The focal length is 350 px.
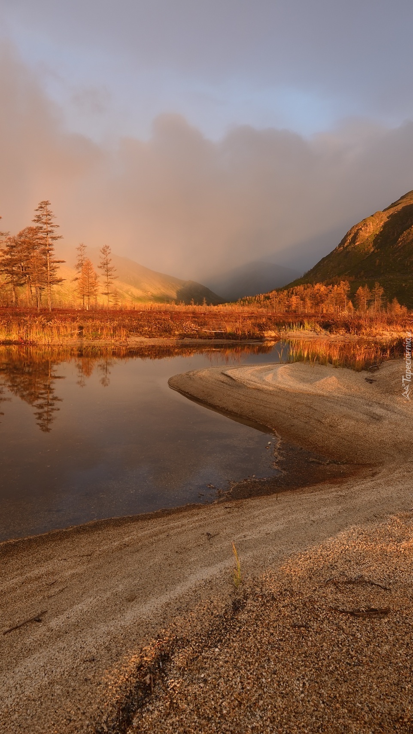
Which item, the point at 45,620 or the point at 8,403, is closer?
the point at 45,620

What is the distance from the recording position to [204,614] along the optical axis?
2.37m

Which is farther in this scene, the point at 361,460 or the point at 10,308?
the point at 10,308

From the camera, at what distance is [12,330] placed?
27781 millimetres

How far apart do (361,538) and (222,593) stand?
1.53 m

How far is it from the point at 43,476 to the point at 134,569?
12.0ft

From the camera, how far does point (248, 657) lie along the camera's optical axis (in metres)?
1.98

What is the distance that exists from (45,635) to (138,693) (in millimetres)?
988

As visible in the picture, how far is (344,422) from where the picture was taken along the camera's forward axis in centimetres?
855

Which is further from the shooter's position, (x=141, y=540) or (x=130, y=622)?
(x=141, y=540)

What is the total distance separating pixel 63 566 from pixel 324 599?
8.72 feet

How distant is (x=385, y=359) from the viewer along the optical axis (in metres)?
16.3

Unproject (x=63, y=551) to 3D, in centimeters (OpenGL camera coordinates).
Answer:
(-167, -215, -405)

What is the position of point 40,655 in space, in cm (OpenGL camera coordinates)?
(-105, -183, -221)

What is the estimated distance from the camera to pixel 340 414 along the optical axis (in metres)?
9.03

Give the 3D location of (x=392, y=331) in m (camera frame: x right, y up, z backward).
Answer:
(16.77, 3.21, -31.22)

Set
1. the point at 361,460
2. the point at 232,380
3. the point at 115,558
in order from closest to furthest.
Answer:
the point at 115,558 → the point at 361,460 → the point at 232,380

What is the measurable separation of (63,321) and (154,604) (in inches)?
1431

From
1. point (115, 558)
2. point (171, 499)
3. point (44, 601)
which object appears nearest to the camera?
point (44, 601)

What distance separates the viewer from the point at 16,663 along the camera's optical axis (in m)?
2.17

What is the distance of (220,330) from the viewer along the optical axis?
1428 inches

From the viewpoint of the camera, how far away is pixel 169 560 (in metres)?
3.43

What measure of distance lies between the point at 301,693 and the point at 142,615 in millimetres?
1183
